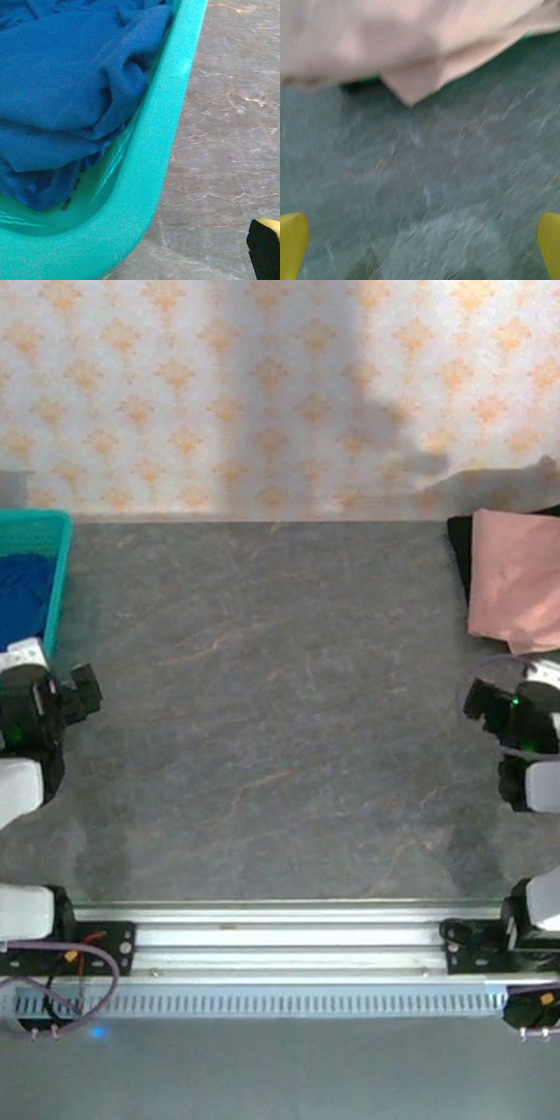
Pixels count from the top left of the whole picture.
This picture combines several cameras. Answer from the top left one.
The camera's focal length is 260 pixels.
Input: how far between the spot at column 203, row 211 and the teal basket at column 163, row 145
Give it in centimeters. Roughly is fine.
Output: About 12 centimeters
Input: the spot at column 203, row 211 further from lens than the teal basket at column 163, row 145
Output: Yes
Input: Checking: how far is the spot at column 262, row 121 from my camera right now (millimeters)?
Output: About 239 millimeters
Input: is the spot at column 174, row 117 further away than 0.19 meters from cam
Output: No
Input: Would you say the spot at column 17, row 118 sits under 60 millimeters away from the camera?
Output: No
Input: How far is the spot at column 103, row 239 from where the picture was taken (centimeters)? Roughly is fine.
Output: About 7 centimeters
